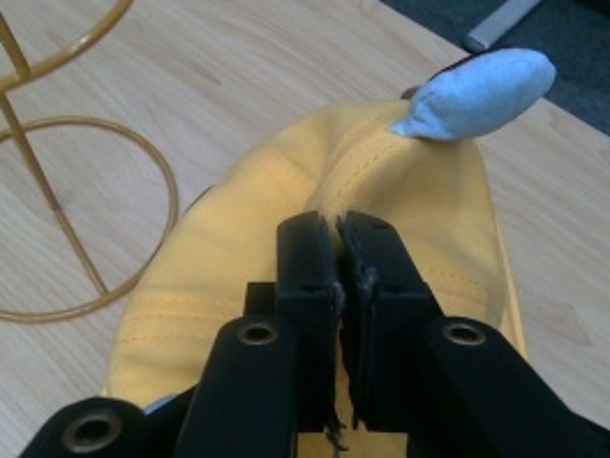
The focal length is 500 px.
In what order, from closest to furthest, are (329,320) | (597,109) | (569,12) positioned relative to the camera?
(329,320)
(597,109)
(569,12)

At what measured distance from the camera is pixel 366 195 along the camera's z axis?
127mm

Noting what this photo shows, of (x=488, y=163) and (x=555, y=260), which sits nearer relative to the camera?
(x=555, y=260)

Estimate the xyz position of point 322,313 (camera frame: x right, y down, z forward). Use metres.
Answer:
(0.003, 0.013, 0.079)

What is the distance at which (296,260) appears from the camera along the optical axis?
89 millimetres

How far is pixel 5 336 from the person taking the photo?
0.28 m

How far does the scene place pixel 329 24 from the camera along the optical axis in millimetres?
461

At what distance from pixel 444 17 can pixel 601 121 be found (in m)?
0.51

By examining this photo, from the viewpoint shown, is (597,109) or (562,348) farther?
(597,109)

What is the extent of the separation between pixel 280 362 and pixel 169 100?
0.36m

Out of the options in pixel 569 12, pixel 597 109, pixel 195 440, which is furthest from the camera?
pixel 569 12

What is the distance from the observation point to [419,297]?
0.08m

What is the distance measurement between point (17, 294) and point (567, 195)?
15.61 inches

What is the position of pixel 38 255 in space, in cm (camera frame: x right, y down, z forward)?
(-17.1, 1.7, 31.2)

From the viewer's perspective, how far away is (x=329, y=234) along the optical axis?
0.11 metres

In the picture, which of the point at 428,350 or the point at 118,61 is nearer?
the point at 428,350

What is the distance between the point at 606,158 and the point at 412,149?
14.55 inches

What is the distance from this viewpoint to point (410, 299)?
7.8cm

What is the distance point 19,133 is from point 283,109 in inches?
7.84

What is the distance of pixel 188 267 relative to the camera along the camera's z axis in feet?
0.48

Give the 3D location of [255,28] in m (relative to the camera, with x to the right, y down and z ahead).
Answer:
(-0.045, -0.178, 0.445)

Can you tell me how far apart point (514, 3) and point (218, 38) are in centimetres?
132.9

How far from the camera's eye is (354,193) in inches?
4.91
